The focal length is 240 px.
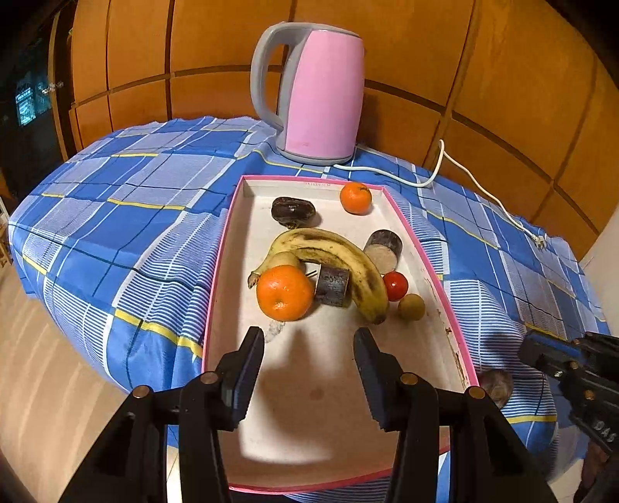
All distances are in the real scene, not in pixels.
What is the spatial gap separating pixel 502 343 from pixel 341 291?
18.5 centimetres

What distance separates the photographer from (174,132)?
458 millimetres

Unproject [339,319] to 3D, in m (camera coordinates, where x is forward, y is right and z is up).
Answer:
(0.187, 0.026, -0.040)

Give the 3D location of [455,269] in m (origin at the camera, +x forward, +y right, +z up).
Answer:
(0.227, 0.164, 0.000)

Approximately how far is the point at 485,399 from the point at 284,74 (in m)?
0.412

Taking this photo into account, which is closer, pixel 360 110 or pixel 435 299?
pixel 435 299

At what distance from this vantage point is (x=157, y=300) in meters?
0.175

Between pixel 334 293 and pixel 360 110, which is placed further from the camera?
pixel 360 110

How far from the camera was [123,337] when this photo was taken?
0.148 m

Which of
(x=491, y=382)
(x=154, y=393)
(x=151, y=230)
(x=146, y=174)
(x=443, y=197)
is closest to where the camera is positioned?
(x=154, y=393)

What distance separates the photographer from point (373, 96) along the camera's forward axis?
407mm

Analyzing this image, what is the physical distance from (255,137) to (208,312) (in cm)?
37.5

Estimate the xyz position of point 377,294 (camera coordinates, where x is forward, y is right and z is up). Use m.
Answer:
(0.180, 0.054, -0.019)

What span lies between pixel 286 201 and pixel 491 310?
0.245 m

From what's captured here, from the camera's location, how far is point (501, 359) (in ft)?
0.557

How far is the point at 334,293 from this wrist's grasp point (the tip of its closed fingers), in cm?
4.8

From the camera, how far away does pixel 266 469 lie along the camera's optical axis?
10.7 cm

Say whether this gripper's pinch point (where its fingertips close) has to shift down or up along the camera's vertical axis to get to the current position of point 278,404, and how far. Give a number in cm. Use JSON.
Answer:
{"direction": "down", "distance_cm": 5.4}

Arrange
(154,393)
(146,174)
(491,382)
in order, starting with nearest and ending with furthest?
(154,393) → (491,382) → (146,174)

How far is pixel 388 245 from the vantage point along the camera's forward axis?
0.673ft

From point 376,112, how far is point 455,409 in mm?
556

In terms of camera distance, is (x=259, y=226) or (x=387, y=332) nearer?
(x=387, y=332)

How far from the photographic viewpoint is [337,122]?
1.042 feet

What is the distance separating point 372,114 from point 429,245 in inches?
14.53

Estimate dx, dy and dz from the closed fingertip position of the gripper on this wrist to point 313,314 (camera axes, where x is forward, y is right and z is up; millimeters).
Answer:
(57, 5, -1)

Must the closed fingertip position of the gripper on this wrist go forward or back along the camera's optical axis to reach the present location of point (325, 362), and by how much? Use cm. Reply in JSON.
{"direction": "forward", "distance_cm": 3.2}

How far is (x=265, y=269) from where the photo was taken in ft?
0.660
